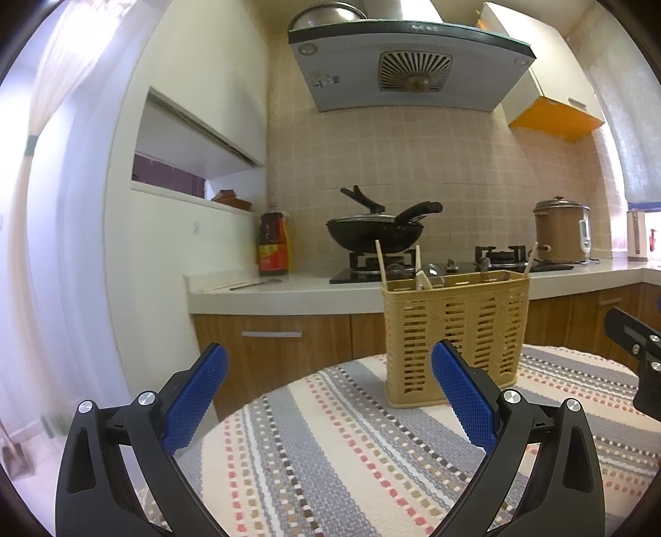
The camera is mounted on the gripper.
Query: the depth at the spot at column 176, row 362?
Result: 0.486m
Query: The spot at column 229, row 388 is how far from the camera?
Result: 0.580m
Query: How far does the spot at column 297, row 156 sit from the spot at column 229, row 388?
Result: 0.975m
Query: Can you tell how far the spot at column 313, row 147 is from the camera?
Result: 1.058m
